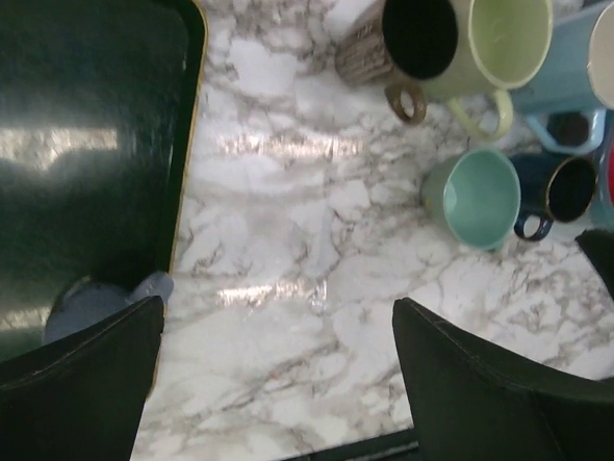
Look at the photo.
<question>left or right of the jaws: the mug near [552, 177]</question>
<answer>Right</answer>
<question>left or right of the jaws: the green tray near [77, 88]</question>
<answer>Left</answer>
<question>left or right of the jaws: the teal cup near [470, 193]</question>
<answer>Right</answer>
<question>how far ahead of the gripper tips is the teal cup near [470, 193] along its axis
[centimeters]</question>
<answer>Around 22.7 centimeters</answer>
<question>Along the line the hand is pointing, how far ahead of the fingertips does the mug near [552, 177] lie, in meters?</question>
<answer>Around 0.203 meters</answer>
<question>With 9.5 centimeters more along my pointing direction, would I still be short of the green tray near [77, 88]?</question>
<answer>Yes</answer>
